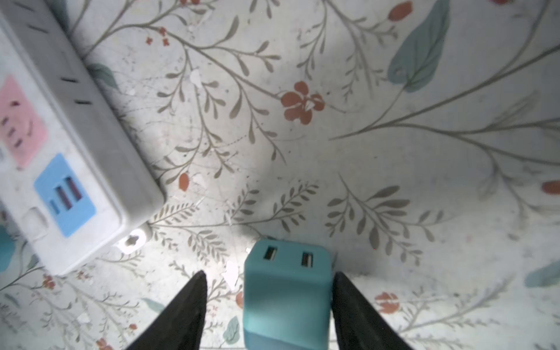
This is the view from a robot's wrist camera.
Input: Sorting the power strip and the teal plug by pixel row counted from the top, largest first, which ends up first in the list: the power strip or the teal plug?
Output: The teal plug
Input: Suppose a check flags an error unless the power strip sits left of the gripper from the camera's view. Would the check pass?
Output: Yes
Input: To approach the power strip from the side away from the teal plug, do I come in from the left or right, in the camera view?
Output: Left
Input: Turn the image upside down: which of the power strip or the teal plug would now appear lower?
Output: The power strip
